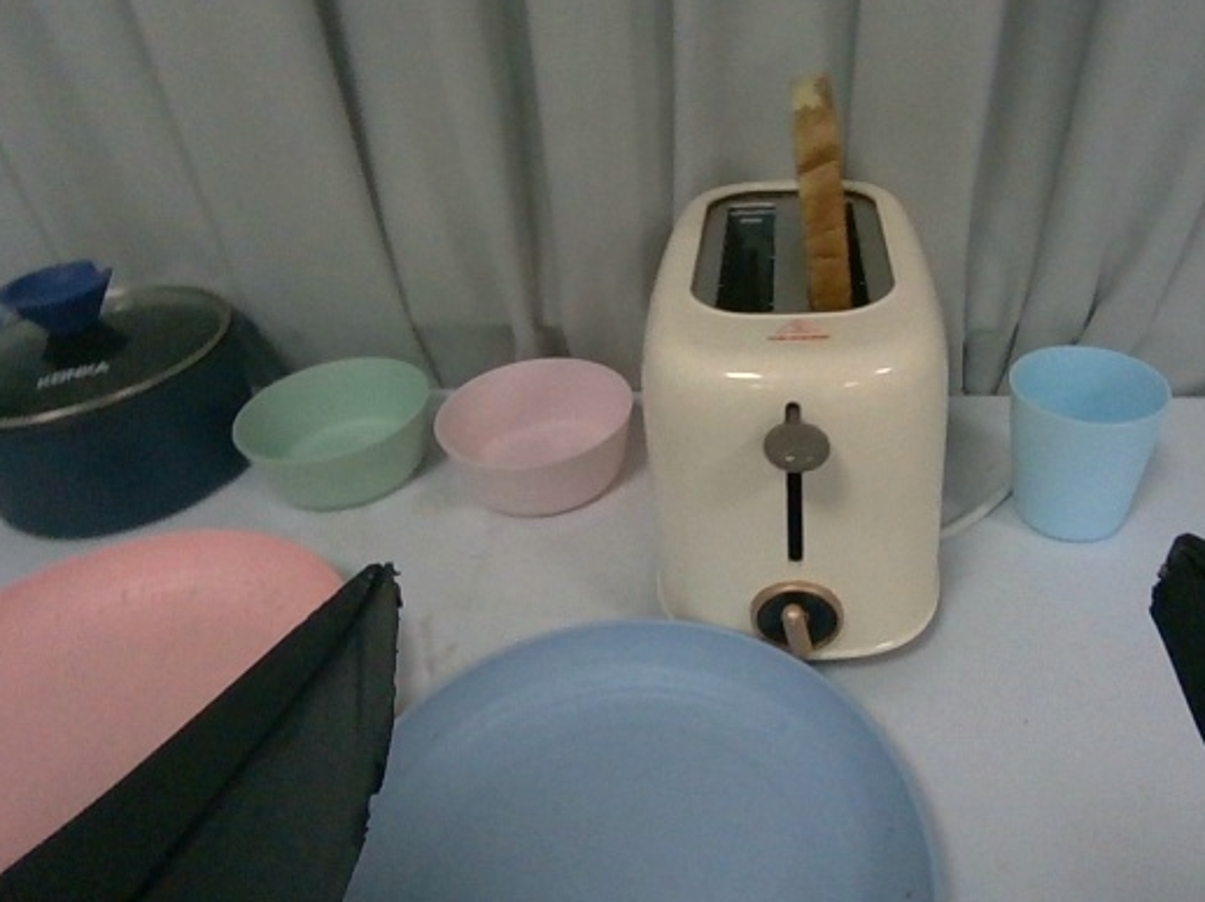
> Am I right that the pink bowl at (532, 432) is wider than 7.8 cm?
Yes.
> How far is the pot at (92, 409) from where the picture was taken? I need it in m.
About 0.507 m.
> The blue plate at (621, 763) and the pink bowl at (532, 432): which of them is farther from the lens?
The pink bowl.
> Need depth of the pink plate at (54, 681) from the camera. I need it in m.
About 0.445 m.
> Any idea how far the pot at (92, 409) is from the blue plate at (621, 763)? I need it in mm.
About 351 mm.
